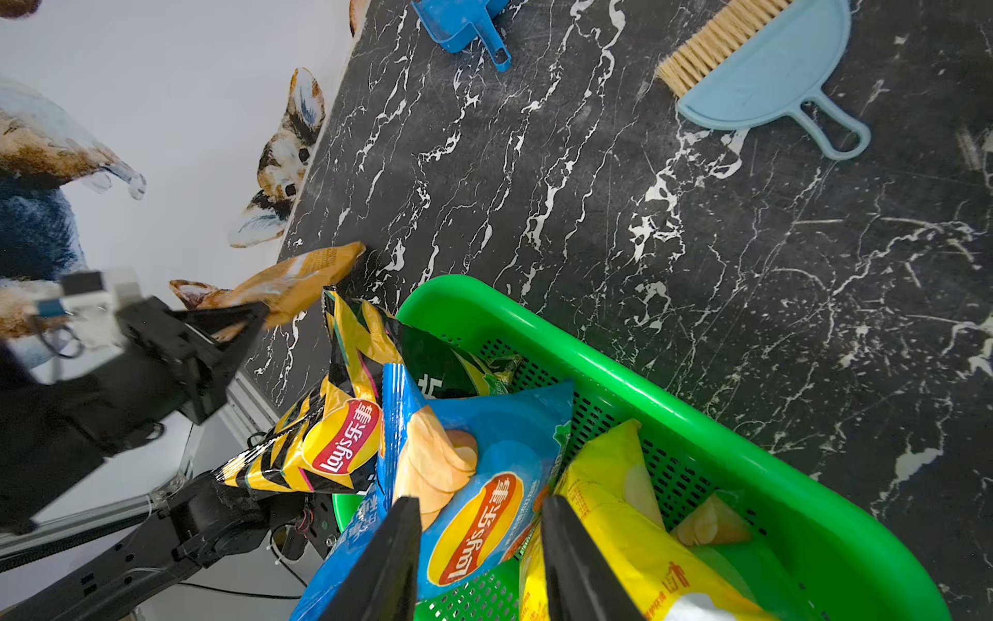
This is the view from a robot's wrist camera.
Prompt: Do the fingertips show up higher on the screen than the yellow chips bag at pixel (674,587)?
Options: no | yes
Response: yes

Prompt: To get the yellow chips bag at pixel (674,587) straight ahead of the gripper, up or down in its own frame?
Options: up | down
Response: down

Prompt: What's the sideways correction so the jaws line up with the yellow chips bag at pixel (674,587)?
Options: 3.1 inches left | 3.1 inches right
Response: 3.1 inches right

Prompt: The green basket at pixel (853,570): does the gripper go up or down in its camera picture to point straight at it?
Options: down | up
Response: down

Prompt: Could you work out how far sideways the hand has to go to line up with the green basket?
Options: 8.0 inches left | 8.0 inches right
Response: 8.0 inches right

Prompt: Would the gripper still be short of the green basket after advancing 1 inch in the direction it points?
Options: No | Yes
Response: Yes

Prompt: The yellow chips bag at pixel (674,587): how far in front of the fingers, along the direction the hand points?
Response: 0.8 inches

